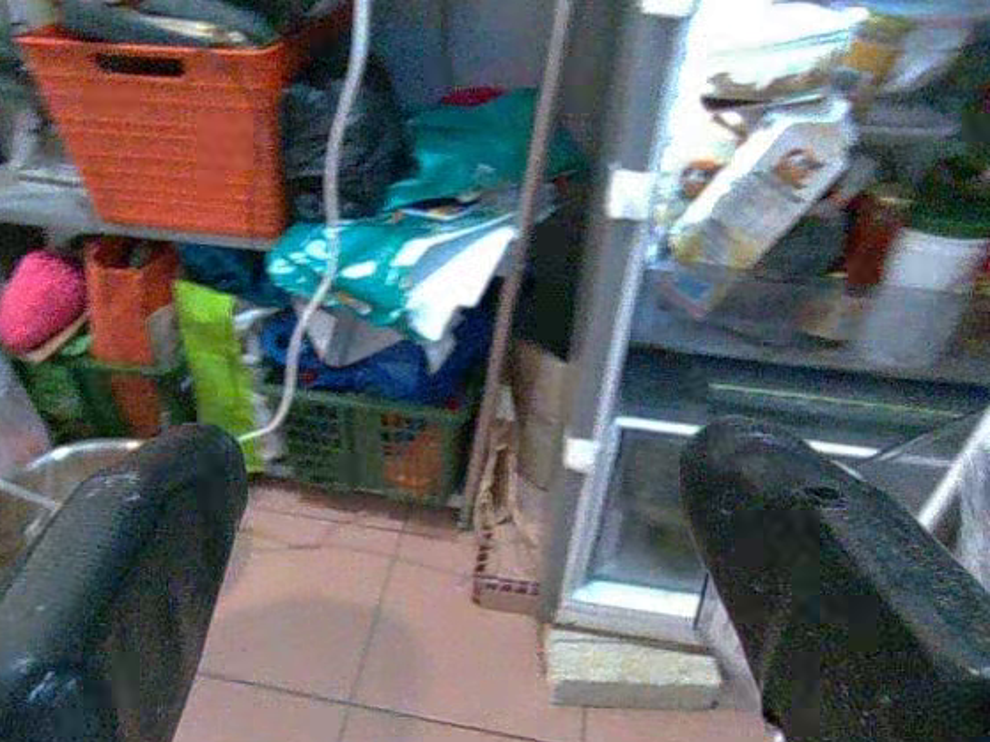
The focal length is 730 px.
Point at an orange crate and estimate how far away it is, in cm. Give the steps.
Position in the image: (169, 128)
Endpoints: (185, 49), (197, 231)
Apparent size = √((197 - 185)² + (231 - 49)²) = 182 px
True size ≈ 20.0 cm
Depth = focal length · true size / apparent size = 730 · 20.0 / 182 = 80.2 cm
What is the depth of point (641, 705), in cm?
88.3
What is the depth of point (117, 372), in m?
0.996
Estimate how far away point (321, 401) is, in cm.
95.6
